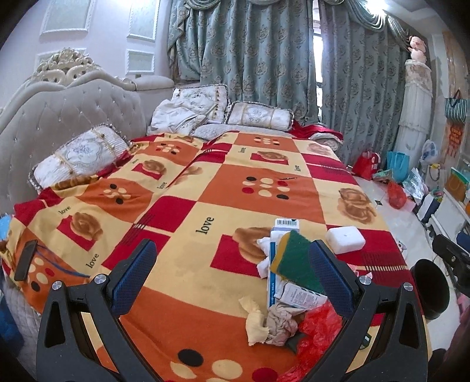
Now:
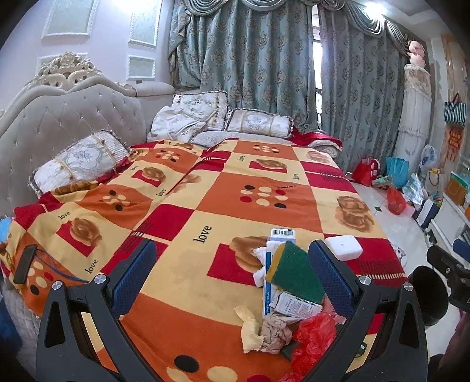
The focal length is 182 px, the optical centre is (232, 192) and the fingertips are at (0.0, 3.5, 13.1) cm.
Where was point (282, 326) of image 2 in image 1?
[288, 317]
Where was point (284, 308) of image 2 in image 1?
[289, 299]
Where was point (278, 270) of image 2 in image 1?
[282, 260]
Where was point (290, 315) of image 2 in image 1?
[296, 306]
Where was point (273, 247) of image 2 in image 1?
[278, 237]
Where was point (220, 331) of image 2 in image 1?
[225, 323]
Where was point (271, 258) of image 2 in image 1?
[275, 248]
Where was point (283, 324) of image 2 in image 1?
[288, 315]
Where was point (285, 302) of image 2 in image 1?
[291, 292]
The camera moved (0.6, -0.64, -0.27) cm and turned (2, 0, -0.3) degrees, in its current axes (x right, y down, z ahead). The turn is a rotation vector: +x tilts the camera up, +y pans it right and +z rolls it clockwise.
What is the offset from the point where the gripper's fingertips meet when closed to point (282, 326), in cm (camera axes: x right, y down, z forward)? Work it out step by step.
Same point in image 1: (288, 317)
Lens distortion: too large to triangulate
Estimated depth ≈ 18.1 cm
Right of the camera ≈ 6.5 cm
Down from the camera ≈ 17.4 cm
From the fingertips = (right, down, depth) − fingertips = (6.5, 17.4, 18.1) − (0.0, 3.5, 13.1) = (6.5, 13.9, 5.0) cm
Between the fingers? no
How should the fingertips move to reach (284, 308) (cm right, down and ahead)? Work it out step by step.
Same point in image 1: (289, 299)
Lens distortion: too large to triangulate
Estimated depth ≈ 19.6 cm
Right of the camera ≈ 6.8 cm
Down from the camera ≈ 15.3 cm
From the fingertips = (right, down, depth) − fingertips = (6.8, 15.3, 19.6) − (0.0, 3.5, 13.1) = (6.8, 11.8, 6.5) cm
Between the fingers? no
